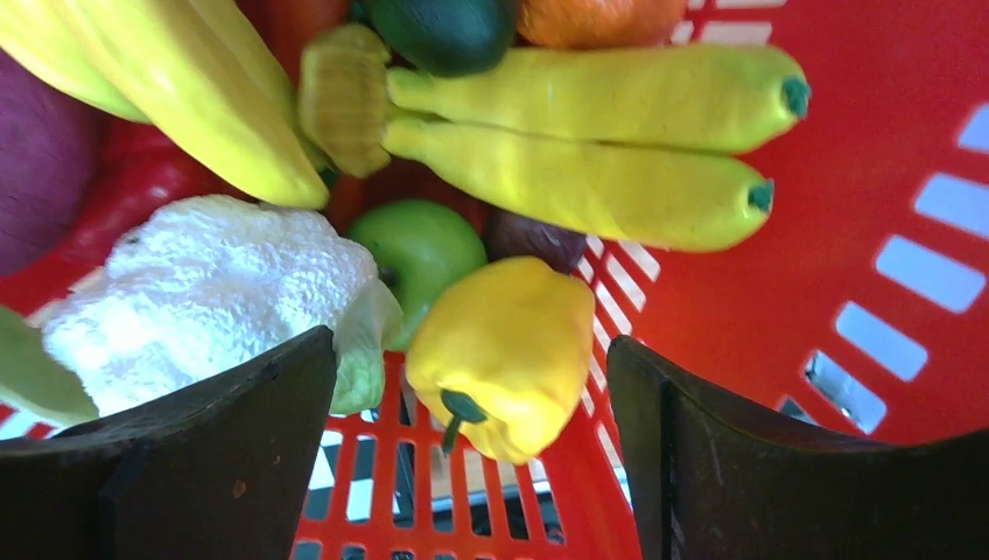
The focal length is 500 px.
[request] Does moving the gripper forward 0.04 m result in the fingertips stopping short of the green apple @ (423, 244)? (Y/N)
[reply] Y.
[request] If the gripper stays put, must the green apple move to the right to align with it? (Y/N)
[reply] Y.
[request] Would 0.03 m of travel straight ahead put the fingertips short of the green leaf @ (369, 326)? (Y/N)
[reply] N.
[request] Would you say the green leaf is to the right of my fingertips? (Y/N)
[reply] N.
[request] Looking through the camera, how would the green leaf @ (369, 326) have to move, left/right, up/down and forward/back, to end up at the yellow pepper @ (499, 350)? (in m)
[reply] 0.044 m right / 0.012 m down / 0.023 m forward.
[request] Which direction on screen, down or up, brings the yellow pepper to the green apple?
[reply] Up.
